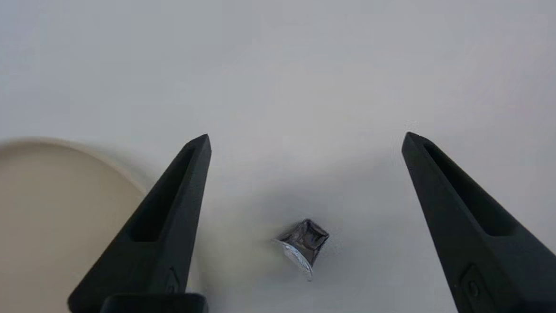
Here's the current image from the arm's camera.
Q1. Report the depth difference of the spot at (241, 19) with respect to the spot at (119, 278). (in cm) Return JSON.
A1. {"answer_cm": 14.7}

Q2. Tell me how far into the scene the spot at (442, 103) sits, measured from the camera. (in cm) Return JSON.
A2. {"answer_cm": 19.1}

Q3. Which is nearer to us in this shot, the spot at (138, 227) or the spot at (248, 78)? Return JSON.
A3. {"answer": "spot at (138, 227)"}

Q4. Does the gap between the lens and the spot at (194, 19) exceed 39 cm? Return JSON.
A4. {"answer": false}

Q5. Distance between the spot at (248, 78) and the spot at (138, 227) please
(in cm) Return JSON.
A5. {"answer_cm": 15.0}

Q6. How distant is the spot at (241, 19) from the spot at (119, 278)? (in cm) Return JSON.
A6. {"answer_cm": 19.1}

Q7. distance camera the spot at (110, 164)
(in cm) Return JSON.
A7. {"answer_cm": 19.6}

